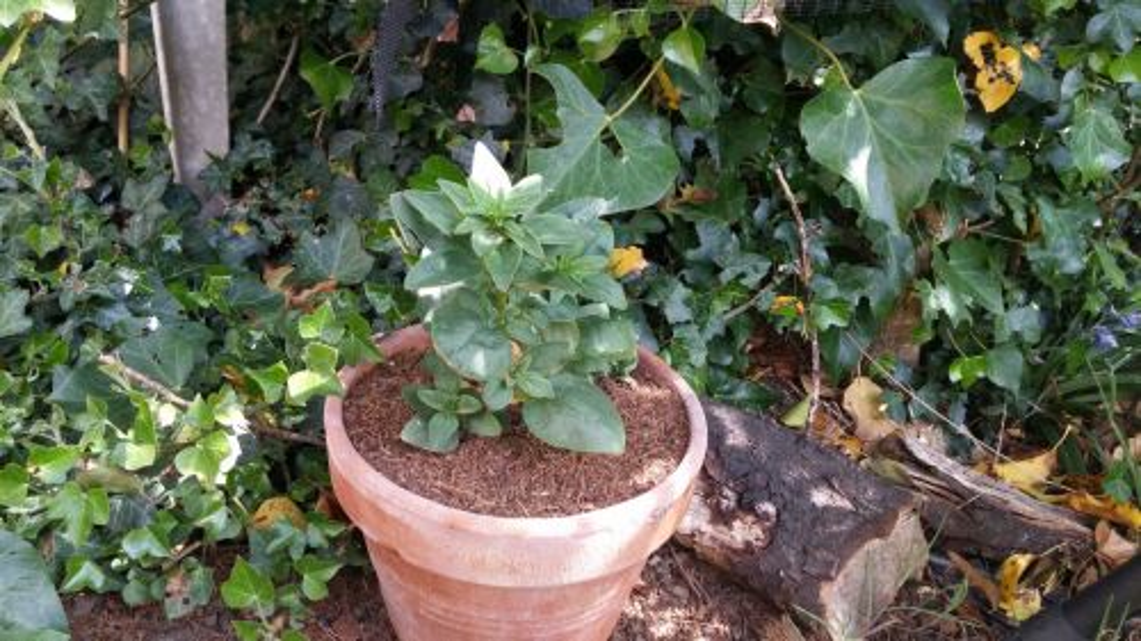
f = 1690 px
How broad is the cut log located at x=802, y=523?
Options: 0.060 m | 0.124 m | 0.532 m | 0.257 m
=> 0.124 m
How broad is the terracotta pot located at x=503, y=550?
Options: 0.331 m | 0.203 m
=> 0.203 m
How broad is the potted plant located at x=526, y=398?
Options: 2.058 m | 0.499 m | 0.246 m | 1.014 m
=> 0.246 m
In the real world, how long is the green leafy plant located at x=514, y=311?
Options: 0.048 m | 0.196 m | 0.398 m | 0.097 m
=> 0.196 m
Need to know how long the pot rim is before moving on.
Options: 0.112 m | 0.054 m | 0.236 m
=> 0.236 m
